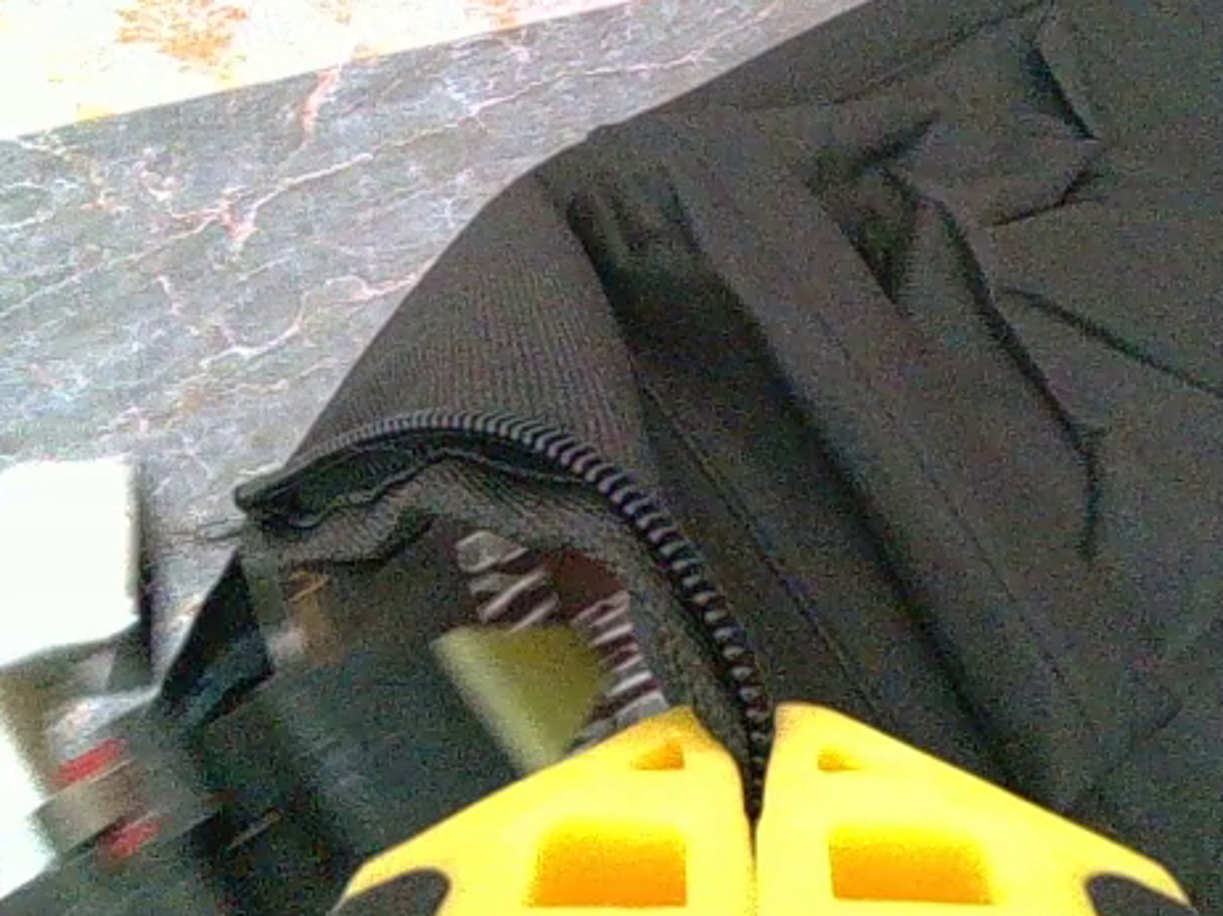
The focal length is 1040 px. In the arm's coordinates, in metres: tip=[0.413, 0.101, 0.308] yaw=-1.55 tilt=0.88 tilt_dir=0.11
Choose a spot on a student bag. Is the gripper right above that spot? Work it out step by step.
Student bag: at (1102, 406)
Where the gripper would land: (860, 811)
Offset right in the image ≈ 0.093 m
Offset up in the image ≈ 0.134 m
Image right, in the arm's axes = (cos(yaw), sin(yaw)) = (cos(-1.55), sin(-1.55)) = (0.021, -1.000)
Image up, in the arm's axes = (-sin(yaw), cos(yaw)) = (1.000, 0.021)
Move = offset right * image right + offset up * image up = 0.093 * (0.021, -1.000) + 0.134 * (1.000, 0.021) = (0.136, -0.090) m
Goal = tip + move = (0.413, 0.101) + (0.136, -0.090) = (0.549, 0.011) m
Length of the move = sqrt(0.136^2 + (-0.090)^2) = 0.163 m
Lined up (within 0.02 m)? 0.163 >= 0.02, so no
